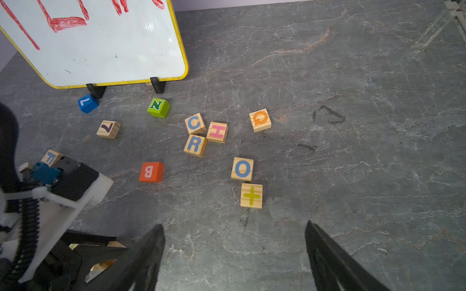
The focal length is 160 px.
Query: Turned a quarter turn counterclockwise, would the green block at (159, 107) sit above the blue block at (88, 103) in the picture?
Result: Yes
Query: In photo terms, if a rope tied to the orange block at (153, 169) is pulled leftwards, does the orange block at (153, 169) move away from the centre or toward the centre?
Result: Away from the centre
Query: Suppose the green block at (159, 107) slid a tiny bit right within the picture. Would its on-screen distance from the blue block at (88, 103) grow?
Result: Yes
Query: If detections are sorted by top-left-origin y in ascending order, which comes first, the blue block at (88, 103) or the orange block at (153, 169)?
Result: The blue block
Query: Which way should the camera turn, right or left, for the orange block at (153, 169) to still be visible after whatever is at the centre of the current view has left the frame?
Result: Left
